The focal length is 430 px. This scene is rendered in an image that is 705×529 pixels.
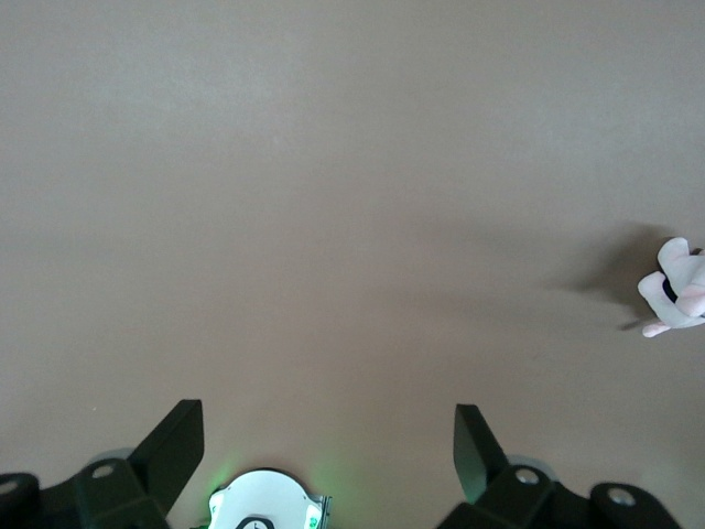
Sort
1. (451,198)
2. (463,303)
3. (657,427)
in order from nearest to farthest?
(451,198) → (463,303) → (657,427)

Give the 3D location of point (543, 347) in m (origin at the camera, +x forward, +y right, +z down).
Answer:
(0.639, 0.283, 0.118)

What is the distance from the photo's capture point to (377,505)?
0.713 meters

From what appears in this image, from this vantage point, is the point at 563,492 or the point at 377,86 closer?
the point at 563,492

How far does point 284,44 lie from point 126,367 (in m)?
0.519

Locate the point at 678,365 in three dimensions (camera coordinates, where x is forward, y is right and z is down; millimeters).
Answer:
(646, 493, 147)

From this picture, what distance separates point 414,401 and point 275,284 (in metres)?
0.279

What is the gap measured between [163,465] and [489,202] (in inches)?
21.28

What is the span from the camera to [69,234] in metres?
0.595

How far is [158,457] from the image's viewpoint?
11.9cm

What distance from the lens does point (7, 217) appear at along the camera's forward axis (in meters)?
0.590

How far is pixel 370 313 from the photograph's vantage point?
624 millimetres

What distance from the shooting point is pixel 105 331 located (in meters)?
0.633

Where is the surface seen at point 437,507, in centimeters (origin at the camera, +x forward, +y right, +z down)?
(71.3, 13.9, 40.1)

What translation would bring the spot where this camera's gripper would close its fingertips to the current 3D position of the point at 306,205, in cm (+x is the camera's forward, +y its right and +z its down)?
(42.0, -5.6, -14.9)

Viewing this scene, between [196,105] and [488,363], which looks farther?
[488,363]

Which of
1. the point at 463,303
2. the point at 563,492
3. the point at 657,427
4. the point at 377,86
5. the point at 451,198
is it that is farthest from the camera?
the point at 657,427

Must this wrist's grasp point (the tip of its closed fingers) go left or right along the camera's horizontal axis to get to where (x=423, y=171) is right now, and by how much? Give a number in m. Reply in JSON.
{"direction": "right", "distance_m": 0.102}

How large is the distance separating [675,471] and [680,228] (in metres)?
0.405

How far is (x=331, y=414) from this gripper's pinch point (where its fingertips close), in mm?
530

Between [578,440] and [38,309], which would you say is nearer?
[38,309]

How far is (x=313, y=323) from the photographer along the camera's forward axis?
0.628m

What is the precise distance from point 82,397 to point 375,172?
1.868 feet

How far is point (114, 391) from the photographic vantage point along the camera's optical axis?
25.99 inches

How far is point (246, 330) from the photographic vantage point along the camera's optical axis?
24.86 inches

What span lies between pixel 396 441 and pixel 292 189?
42.4 cm

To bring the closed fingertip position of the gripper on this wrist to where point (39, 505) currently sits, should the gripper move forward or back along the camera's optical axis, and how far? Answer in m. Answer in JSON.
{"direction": "back", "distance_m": 0.063}
